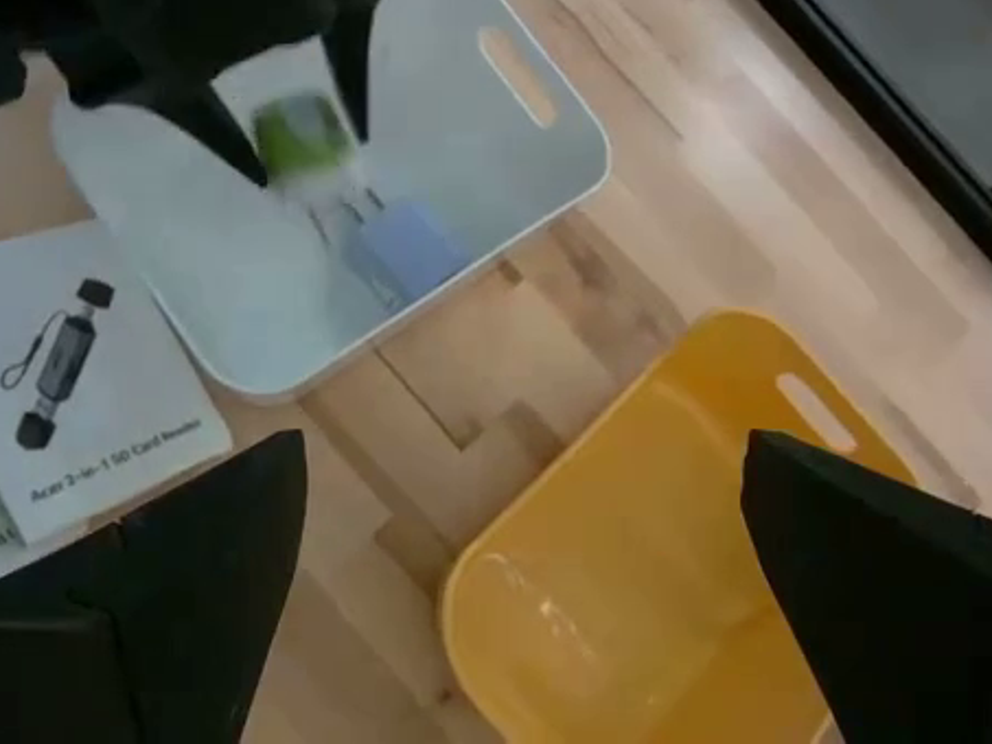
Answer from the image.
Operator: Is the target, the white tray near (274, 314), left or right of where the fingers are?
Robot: It's left for the white tray near (274, 314).
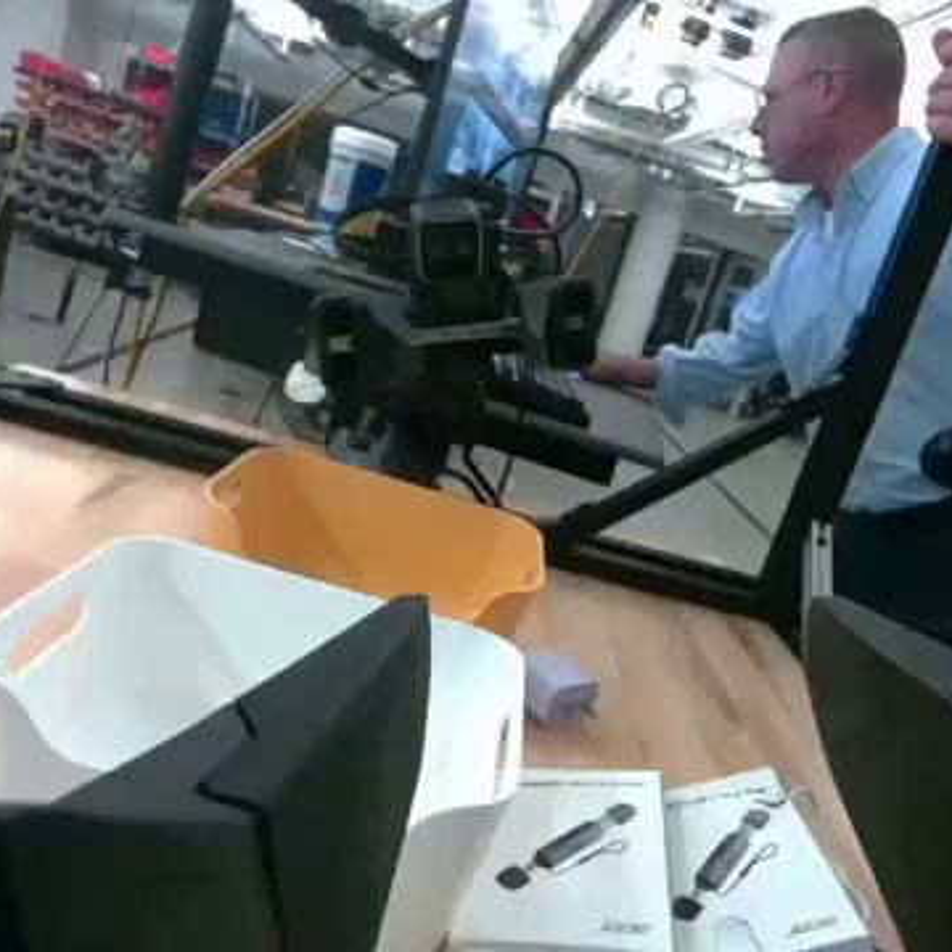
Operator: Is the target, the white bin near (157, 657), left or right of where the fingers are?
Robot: It's left for the white bin near (157, 657).
